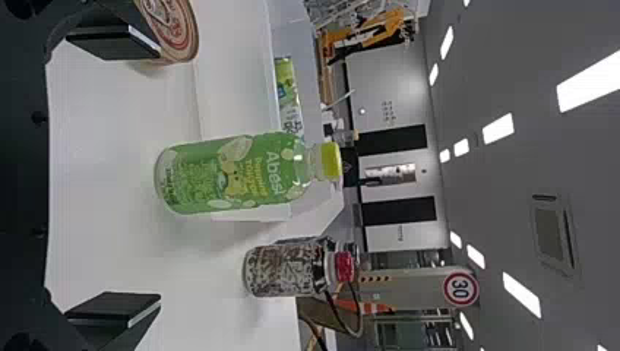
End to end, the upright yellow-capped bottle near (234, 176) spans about 14.7 centimeters.
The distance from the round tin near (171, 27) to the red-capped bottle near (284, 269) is 28.3 centimeters.
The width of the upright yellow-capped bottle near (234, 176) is 6.1 centimeters.
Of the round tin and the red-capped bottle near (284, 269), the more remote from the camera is the red-capped bottle.
